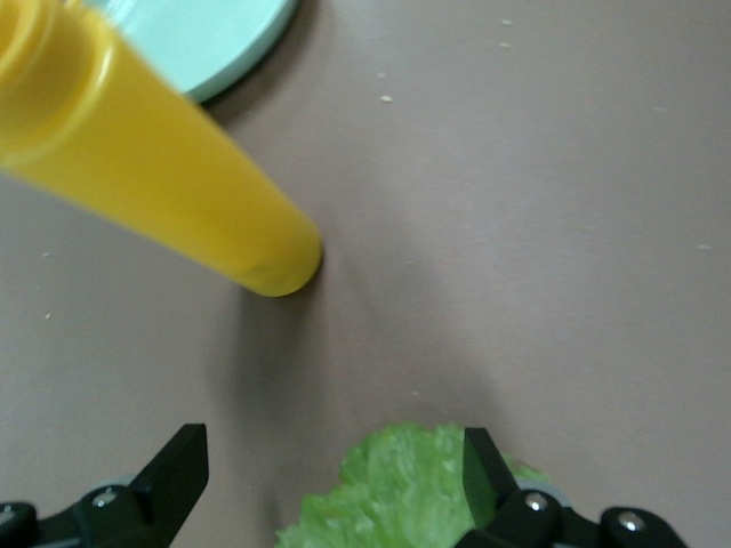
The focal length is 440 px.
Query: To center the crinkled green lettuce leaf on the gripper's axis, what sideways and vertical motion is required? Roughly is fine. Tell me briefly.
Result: Move the gripper 0.02m to the right and 0.03m down.
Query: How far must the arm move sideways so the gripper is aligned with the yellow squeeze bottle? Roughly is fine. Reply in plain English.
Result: 0.06m to the left to line up with the yellow squeeze bottle.
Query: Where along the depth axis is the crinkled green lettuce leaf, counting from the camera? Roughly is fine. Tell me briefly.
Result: That's 0.17m.
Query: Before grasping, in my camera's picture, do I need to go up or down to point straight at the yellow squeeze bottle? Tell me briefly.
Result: Move the hand up.
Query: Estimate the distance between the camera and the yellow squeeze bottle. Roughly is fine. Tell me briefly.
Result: The yellow squeeze bottle sits about 0.11m away.
